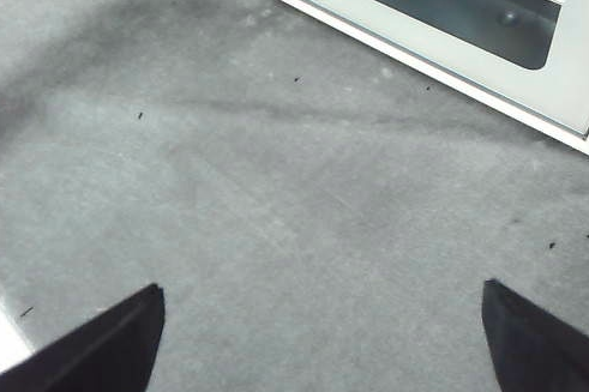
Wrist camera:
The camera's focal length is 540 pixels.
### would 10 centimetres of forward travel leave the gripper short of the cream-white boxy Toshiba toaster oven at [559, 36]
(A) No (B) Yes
B

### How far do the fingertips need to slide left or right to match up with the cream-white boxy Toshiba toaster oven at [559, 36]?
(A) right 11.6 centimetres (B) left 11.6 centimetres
A

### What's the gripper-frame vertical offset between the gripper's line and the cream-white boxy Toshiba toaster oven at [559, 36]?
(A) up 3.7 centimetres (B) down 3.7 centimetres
A

